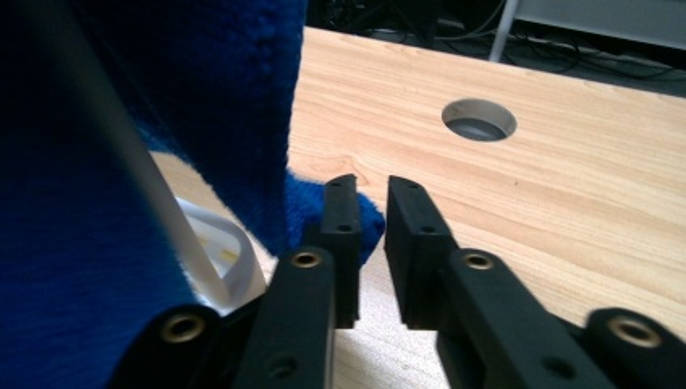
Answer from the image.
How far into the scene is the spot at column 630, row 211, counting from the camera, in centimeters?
18.4 cm
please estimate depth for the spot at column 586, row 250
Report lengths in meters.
0.169 m
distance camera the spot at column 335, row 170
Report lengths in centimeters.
21.3 cm
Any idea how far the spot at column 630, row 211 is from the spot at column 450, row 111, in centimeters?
12.2 cm
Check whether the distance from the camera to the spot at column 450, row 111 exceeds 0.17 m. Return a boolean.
true
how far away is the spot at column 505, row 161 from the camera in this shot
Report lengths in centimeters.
21.3 cm
